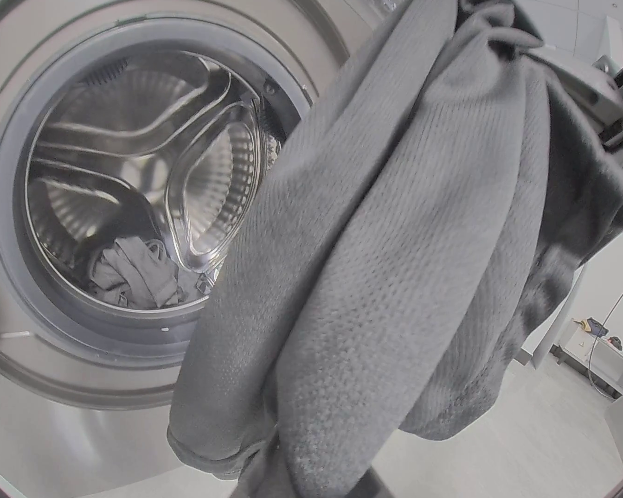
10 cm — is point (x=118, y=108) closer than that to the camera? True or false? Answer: False.
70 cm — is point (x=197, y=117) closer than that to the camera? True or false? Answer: True.
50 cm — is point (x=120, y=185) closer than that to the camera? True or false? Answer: True.
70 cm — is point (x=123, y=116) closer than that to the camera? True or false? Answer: True.
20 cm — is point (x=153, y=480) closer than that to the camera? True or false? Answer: False.
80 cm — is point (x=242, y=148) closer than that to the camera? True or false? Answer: True.
